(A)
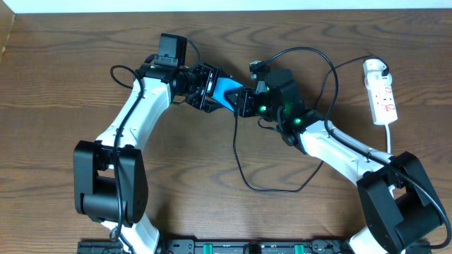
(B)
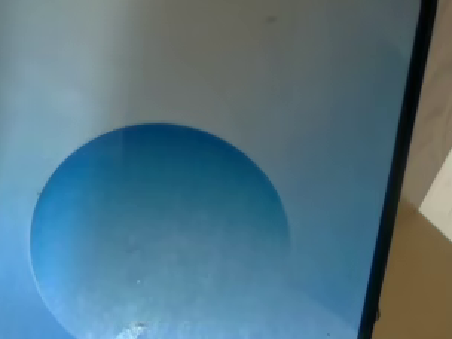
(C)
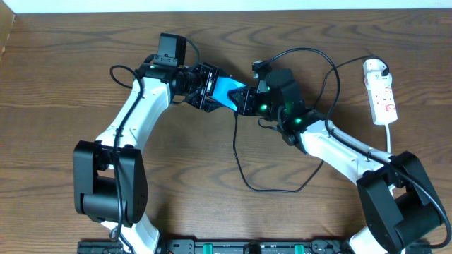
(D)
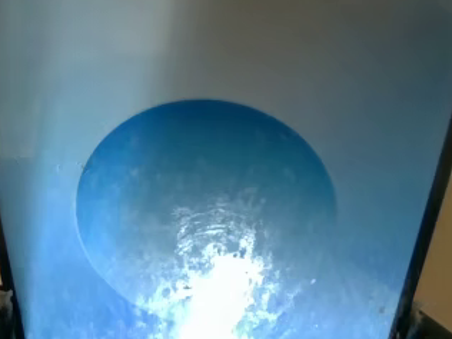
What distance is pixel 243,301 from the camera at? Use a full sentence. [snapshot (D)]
Looking through the camera, pixel 243,301 is about 8.5 centimetres away.
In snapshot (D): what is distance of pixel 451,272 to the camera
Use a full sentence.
Looking through the camera, pixel 451,272 is about 83.7 centimetres away.
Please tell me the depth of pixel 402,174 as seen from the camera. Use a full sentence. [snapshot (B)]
From the lens, pixel 402,174 is about 8.1 centimetres away.
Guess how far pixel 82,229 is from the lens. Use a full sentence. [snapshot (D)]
The z-distance from the camera to pixel 82,229 is 8.0 centimetres.
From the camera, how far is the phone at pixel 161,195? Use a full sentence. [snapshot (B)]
By my estimate, the phone at pixel 161,195 is 7.7 centimetres from the camera.
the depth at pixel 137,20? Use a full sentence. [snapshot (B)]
Measured from the camera, pixel 137,20 is 7.1 centimetres away.
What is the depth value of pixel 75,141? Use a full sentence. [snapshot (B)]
The range from the camera to pixel 75,141 is 7.4 centimetres.
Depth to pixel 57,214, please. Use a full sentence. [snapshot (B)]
The photo places pixel 57,214 at a depth of 7.6 centimetres.
